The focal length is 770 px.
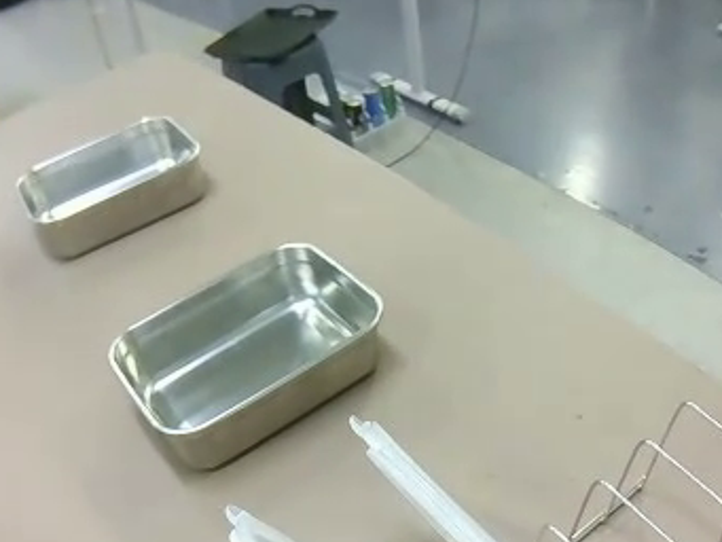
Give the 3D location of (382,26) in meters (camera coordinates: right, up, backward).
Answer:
(0.109, 1.117, -3.388)

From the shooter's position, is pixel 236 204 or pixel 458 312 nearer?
pixel 458 312

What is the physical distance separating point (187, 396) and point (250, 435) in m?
0.083

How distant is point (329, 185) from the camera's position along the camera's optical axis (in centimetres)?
77.3

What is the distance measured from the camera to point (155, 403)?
1.835 ft

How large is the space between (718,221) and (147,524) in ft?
6.712

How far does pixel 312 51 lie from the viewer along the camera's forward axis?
2.386 metres

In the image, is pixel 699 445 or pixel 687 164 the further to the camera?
pixel 687 164

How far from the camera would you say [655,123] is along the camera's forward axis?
2548 millimetres

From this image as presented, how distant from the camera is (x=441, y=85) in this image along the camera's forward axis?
289.0 centimetres

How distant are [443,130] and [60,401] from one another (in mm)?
2208

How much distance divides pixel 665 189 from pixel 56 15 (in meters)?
3.853

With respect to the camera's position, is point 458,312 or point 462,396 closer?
point 462,396

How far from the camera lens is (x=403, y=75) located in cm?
297.3

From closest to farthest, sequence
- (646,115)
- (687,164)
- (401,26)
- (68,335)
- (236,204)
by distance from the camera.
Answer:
(68,335) < (236,204) < (687,164) < (646,115) < (401,26)

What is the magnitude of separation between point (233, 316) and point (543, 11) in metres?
3.221

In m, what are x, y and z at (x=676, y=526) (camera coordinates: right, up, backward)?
(0.202, -0.155, -0.438)

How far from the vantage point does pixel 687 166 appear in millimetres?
2327

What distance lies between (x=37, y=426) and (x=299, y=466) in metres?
0.223

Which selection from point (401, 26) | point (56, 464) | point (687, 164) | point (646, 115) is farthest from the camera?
point (401, 26)

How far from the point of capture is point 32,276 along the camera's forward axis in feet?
2.359

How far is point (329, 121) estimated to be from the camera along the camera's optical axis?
2654 mm

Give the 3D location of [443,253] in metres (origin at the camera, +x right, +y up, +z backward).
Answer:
(0.072, 0.016, -0.669)
